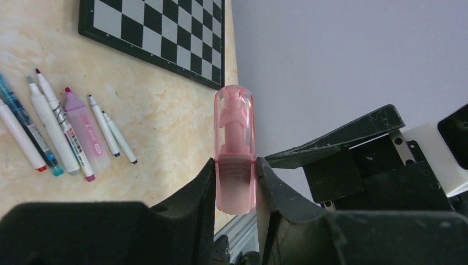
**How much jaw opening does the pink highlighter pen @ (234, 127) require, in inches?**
0.9

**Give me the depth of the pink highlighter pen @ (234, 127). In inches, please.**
5.0

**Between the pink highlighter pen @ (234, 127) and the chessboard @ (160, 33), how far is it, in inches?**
12.5

